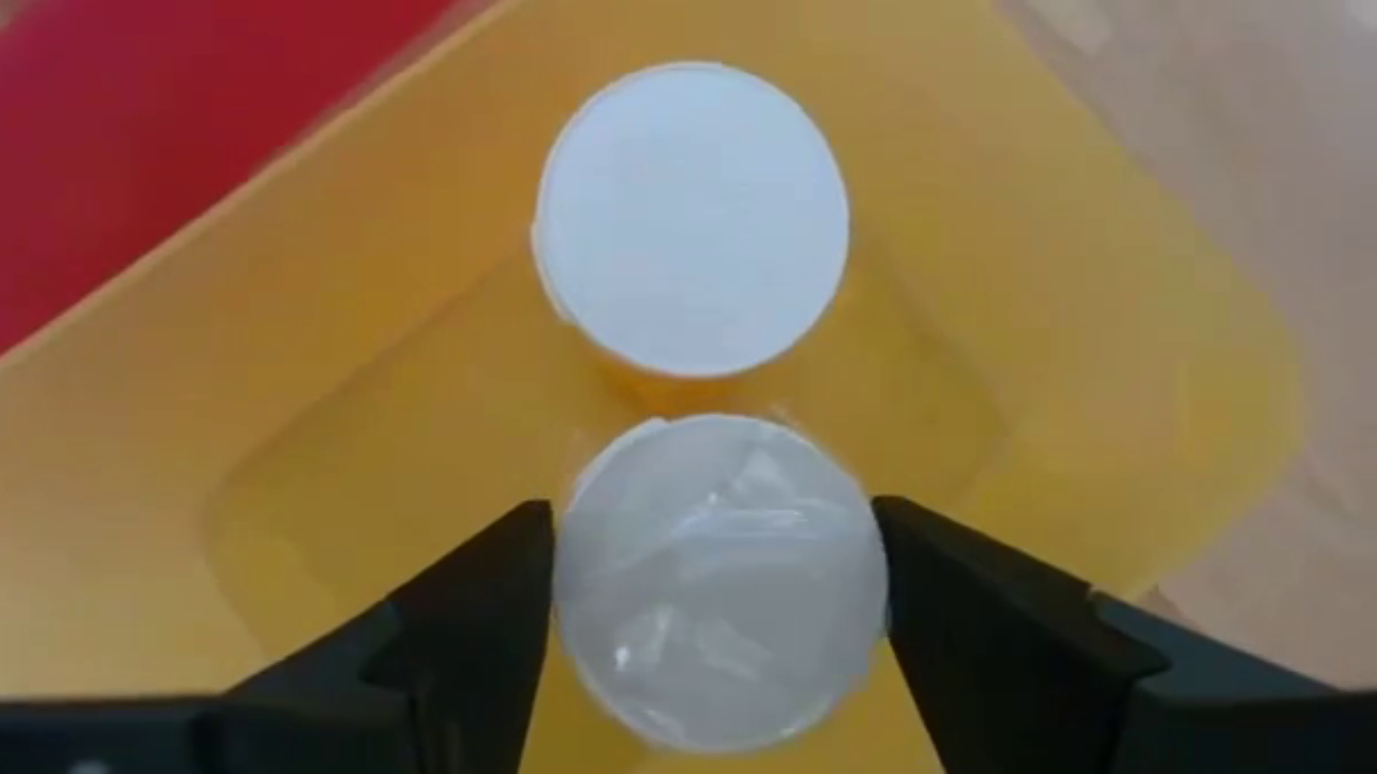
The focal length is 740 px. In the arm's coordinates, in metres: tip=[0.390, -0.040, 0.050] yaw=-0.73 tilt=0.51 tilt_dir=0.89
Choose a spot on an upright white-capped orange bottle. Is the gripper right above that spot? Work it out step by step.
Upright white-capped orange bottle: pixel (718, 572)
Where the gripper would land: (717, 537)
Gap right in the image ~ -0.001 m
Gap up in the image ~ -0.005 m
Image right, in the arm's axes = (cos(yaw), sin(yaw)) = (cos(-0.73), sin(-0.73)) = (0.745, -0.667)
Image up, in the arm's axes = (-sin(yaw), cos(yaw)) = (0.667, 0.745)
Move = gap right * image right + gap up * image up = -0.001 * (0.745, -0.667) + (-0.005) * (0.667, 0.745) = (-0.004, -0.003) m
Goal = tip + move = (0.390, -0.040) + (-0.004, -0.003) = (0.386, -0.043) m
Distance to move = sqrt((-0.004)**2 + (-0.003)**2) = 0.005 m
Lined up (within 0.02 m)? 0.005 < 0.02, so yes
